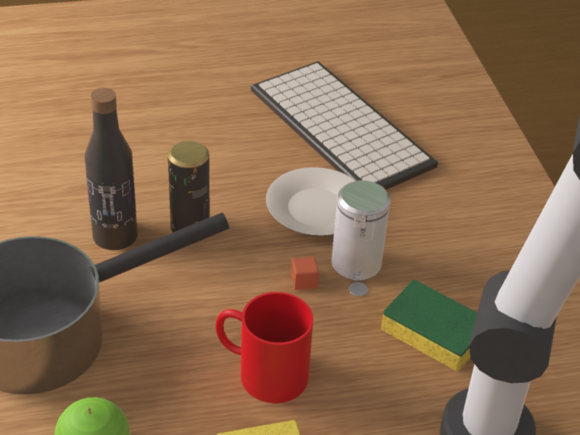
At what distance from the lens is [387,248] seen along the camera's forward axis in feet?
4.956

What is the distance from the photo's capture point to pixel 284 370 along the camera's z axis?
126.9 centimetres

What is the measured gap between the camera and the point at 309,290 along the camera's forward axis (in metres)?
1.446

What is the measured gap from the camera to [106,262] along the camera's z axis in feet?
4.366

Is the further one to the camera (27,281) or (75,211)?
(75,211)

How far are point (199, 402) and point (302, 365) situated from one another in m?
0.131

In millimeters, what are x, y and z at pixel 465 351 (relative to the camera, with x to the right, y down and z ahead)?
(209, 160, 1337)

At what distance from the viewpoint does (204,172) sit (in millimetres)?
1435

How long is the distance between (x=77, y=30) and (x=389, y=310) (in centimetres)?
80.6

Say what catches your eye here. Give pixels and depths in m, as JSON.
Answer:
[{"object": "cube", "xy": [304, 272], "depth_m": 1.427}, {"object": "mug", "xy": [268, 360], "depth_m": 1.258}]

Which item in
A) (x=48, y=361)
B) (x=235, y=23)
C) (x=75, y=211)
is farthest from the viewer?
(x=235, y=23)

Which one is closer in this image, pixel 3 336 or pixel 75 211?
pixel 3 336

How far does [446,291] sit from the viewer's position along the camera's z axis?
1.455 m

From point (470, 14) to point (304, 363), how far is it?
6.856 feet

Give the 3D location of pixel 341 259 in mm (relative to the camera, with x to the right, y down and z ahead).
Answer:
(66, 55, 1446)

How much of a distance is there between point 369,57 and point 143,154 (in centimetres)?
44.0

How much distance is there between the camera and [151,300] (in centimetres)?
142.1

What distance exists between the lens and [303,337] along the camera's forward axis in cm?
124.9
